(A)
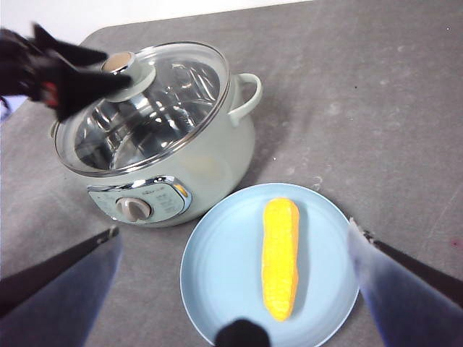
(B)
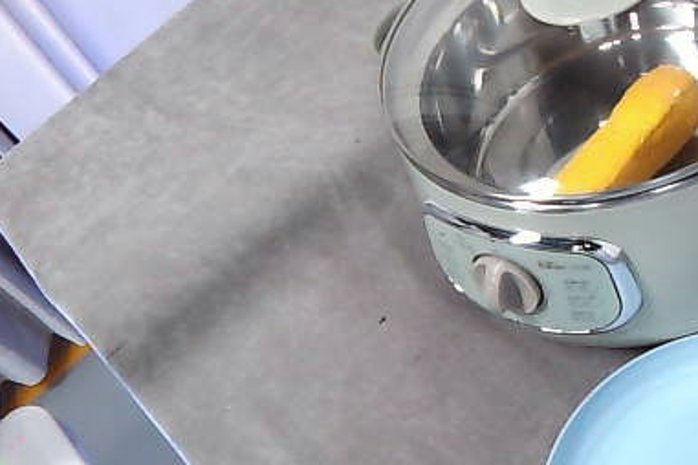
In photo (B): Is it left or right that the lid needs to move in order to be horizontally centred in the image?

Left.

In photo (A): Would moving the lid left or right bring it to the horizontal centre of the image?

Right.

